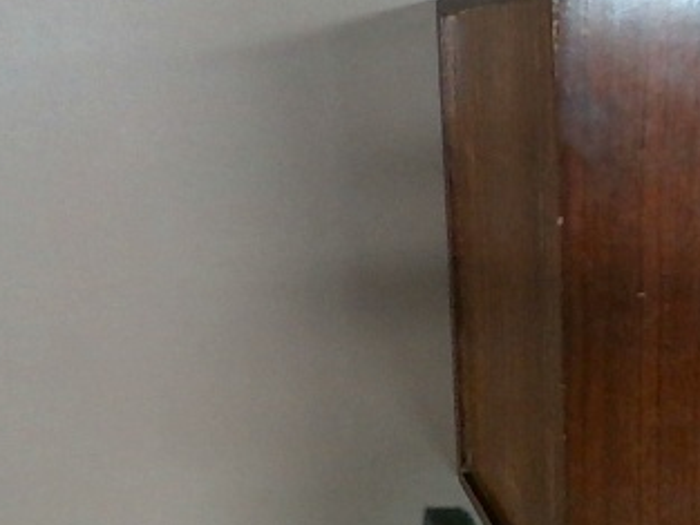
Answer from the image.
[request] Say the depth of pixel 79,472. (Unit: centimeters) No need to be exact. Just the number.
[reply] 63
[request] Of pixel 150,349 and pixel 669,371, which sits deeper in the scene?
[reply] pixel 150,349
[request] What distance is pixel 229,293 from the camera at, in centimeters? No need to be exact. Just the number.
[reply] 61
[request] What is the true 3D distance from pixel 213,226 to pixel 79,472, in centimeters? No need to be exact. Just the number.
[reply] 21
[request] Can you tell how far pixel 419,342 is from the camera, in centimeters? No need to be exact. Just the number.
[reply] 64
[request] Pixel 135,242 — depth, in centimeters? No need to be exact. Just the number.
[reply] 60
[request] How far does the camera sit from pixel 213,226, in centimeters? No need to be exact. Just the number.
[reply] 60
